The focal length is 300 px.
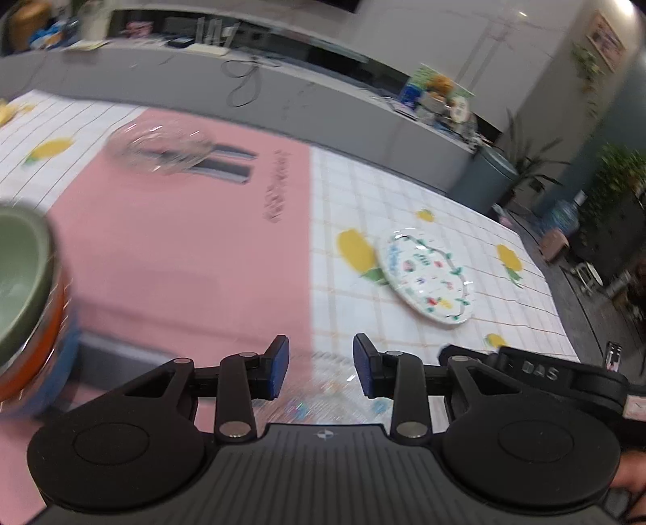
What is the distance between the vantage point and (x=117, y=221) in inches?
9.64

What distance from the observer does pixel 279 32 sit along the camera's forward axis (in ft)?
3.91

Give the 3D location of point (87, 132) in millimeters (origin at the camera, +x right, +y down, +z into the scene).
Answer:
(-349, -202, 306)

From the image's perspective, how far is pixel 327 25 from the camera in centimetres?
116.9

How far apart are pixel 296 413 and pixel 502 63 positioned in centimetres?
199.5

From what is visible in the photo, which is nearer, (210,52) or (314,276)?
(314,276)

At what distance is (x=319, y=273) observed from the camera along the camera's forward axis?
11.91 inches

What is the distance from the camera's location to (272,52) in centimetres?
129.0

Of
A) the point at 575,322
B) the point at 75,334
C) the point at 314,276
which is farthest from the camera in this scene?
the point at 575,322

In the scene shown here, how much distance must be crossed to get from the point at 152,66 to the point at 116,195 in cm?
132.0

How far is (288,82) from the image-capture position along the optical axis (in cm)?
119.3

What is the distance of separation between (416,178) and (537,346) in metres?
1.40

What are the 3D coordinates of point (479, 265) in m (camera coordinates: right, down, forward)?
(0.252, -0.007, 0.445)

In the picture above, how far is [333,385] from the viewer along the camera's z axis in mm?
230

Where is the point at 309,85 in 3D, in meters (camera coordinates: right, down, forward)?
(-0.067, -0.851, 1.210)

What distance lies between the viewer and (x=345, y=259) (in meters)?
0.33

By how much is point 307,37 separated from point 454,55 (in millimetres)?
813

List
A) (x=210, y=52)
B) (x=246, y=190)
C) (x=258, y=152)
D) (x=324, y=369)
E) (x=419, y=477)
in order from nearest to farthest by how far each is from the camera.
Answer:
(x=419, y=477)
(x=324, y=369)
(x=246, y=190)
(x=258, y=152)
(x=210, y=52)

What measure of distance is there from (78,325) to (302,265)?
0.709 ft

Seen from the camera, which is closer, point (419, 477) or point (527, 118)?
point (419, 477)

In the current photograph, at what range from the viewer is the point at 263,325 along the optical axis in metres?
0.24

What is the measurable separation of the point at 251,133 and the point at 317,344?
14.18 inches

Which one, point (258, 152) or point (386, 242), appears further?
point (258, 152)
